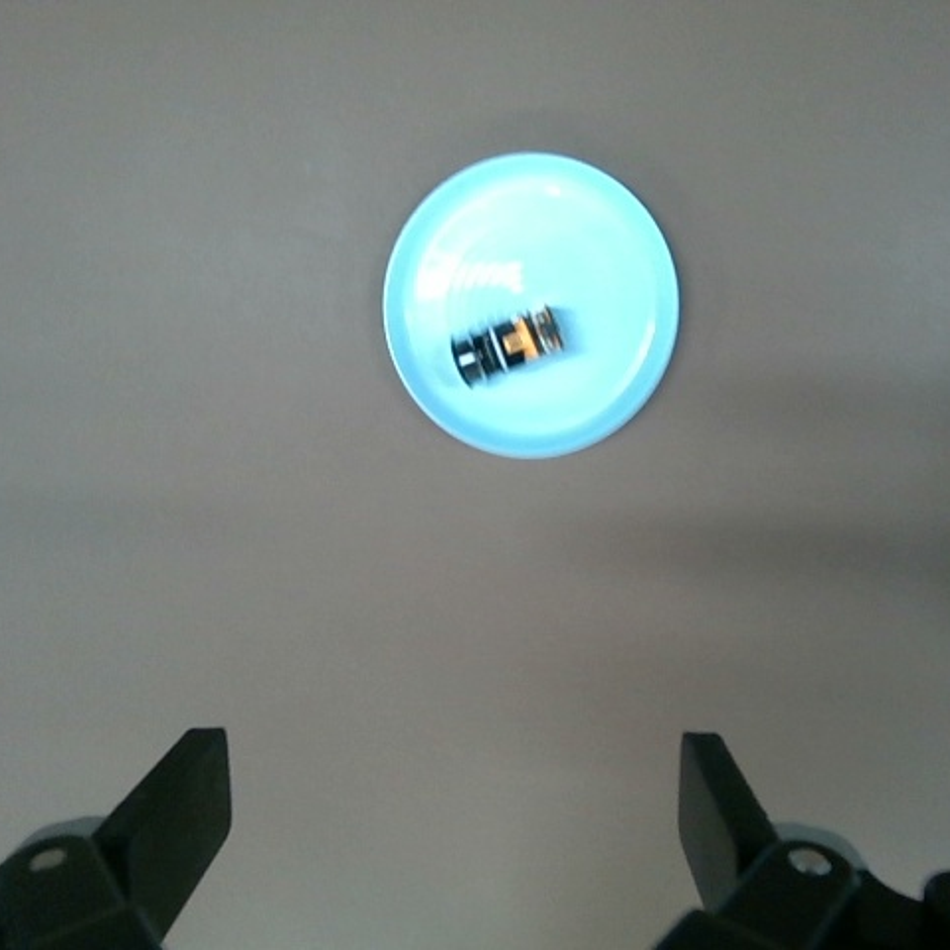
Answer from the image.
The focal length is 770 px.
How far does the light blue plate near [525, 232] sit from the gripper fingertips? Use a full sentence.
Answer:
Measured at the fingertips, my distance to the light blue plate near [525, 232] is 15.2 in.
